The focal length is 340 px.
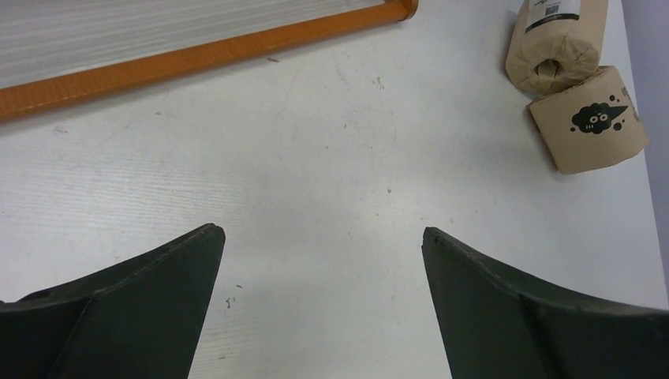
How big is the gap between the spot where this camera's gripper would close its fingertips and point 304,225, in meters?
0.187

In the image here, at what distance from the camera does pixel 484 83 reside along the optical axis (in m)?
0.476

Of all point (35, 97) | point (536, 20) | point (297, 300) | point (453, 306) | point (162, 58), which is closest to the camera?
point (453, 306)

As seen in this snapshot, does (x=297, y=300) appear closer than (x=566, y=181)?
Yes

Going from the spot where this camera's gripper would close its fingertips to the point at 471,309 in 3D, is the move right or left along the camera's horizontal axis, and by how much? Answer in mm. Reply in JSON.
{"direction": "right", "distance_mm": 44}

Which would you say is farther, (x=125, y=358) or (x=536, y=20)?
(x=536, y=20)

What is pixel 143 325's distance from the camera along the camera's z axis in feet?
0.292

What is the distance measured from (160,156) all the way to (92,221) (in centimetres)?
7.2

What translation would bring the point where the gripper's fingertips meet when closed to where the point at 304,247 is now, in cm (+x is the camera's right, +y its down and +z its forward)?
(-2.2, 3.5, 18.2)

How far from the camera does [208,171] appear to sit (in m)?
0.305

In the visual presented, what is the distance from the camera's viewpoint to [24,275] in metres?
0.241

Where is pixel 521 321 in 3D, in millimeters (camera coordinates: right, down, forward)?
(39, 27, 70)

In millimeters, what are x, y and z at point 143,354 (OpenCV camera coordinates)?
(-50, 42, 89)

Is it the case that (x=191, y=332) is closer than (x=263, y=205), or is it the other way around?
(x=191, y=332)

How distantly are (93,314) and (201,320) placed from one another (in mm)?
59

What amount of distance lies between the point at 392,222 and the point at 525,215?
22.1 centimetres

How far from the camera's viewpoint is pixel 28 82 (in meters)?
0.257

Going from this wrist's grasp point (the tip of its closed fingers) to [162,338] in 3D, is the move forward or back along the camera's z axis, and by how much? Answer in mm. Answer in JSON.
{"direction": "back", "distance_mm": 51}

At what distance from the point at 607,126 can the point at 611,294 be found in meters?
0.271

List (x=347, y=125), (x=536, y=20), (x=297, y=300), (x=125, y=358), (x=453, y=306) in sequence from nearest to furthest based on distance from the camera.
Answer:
1. (x=125, y=358)
2. (x=453, y=306)
3. (x=297, y=300)
4. (x=347, y=125)
5. (x=536, y=20)

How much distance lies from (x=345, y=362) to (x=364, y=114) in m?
0.258

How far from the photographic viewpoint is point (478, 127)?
17.96 inches

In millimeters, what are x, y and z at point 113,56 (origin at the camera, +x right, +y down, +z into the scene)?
(-184, -115, 284)

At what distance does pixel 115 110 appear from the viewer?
281 mm

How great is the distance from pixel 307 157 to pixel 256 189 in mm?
63

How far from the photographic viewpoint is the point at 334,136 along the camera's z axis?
0.363 m

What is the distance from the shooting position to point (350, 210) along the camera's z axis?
0.357 metres
